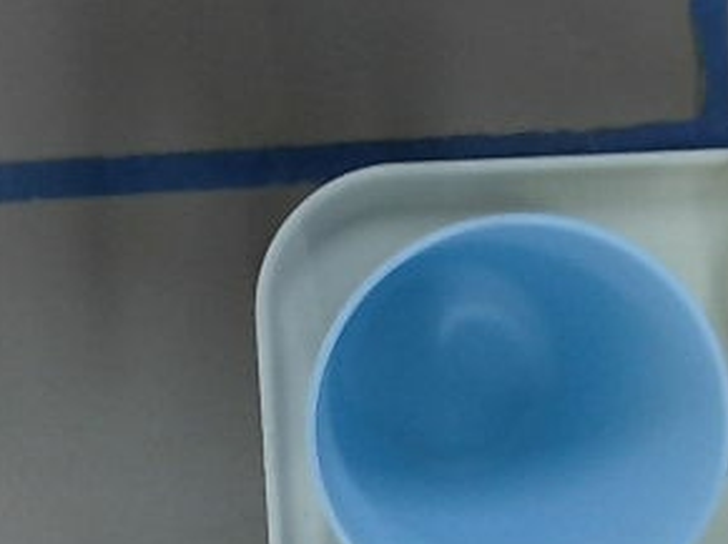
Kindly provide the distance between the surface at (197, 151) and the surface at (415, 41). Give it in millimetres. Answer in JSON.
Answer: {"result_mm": 60}
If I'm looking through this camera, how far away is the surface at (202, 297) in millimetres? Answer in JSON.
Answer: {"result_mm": 284}
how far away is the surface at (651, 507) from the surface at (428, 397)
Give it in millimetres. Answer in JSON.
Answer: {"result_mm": 77}
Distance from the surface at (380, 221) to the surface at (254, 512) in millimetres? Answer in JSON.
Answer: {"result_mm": 79}
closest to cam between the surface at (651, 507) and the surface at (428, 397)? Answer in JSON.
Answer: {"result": "surface at (651, 507)"}
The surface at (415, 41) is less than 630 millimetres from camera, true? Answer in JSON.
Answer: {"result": true}
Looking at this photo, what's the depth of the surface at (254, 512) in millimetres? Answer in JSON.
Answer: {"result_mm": 288}
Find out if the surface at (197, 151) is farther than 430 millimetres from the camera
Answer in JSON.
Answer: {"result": false}
